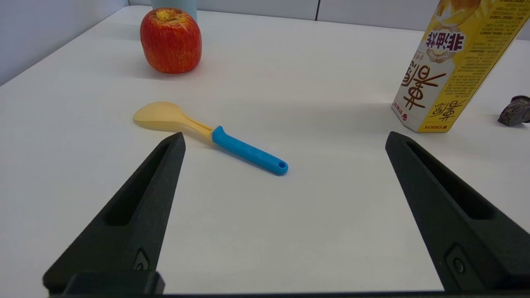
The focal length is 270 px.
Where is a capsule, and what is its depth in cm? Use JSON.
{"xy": [514, 111], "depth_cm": 31.7}
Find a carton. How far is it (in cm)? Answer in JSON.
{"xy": [451, 66], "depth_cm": 25.2}
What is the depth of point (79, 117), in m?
0.280
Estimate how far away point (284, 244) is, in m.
0.190
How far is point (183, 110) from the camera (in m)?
0.303
